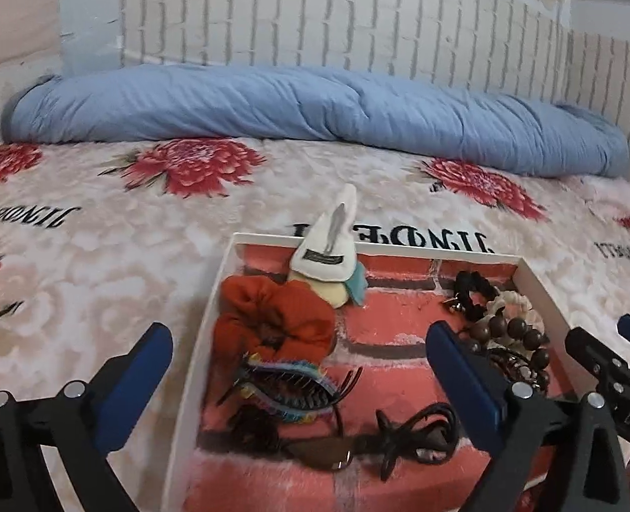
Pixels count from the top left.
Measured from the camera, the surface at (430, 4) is seventy-six centimetres away.
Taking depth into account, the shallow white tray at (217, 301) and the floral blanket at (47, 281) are twenty centimetres apart.
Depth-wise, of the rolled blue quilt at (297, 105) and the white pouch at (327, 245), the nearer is the white pouch.
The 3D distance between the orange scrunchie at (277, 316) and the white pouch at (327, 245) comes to ten centimetres.
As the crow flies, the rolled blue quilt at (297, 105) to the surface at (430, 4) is seventy-four centimetres.
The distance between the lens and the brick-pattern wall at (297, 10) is seventy-eight centimetres.
